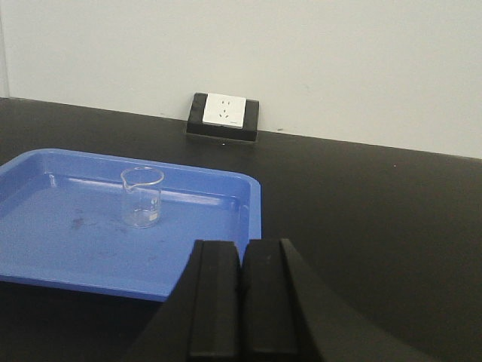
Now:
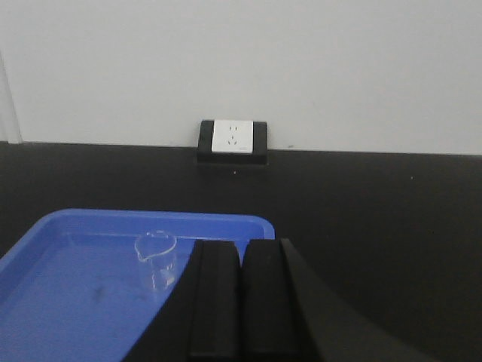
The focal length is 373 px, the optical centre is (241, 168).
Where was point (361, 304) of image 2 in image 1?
[340, 256]
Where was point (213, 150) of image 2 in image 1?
[204, 121]
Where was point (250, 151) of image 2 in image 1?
[240, 125]
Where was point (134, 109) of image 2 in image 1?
[128, 75]
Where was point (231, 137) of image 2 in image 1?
[223, 111]
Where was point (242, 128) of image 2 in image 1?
[235, 103]
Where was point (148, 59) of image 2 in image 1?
[148, 26]
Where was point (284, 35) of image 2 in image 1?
[284, 16]
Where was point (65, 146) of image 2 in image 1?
[53, 106]
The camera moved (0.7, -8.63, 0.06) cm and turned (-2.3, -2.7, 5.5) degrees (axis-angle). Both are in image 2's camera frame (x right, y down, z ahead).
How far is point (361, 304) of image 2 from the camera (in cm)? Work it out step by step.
Same point in image 1: (340, 256)
Lens distortion: small
Without the rotation = (340, 256) rotated by (2.3, 2.7, -5.5) degrees = (366, 231)
Parallax in y = 231 - 304 = -73 px
Pixels from centre = 231 - 168 = 63 px
Depth = (focal length · move down - pixels from centre · move ahead) / parallax = (373 · (-8.63) - 63 · 0.06) / (-73) = (-3218.99 - 3.78) / (-73) = -3222.77 / (-73) = 44.1 cm
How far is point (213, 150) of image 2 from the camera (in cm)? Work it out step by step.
Same point in image 1: (204, 121)
Lens distortion: small
Without the rotation = (204, 121) rotated by (2.3, 2.7, -5.5) degrees = (216, 109)
Parallax in y = 109 - 150 = -41 px
Pixels from centre = 109 - 168 = -59 px
Depth = (focal length · move down - pixels from centre · move ahead) / parallax = (373 · (-8.63) - (-59) · 0.06) / (-41) = (-3218.99 - (-3.54)) / (-41) = -3215.45 / (-41) = 78.4 cm
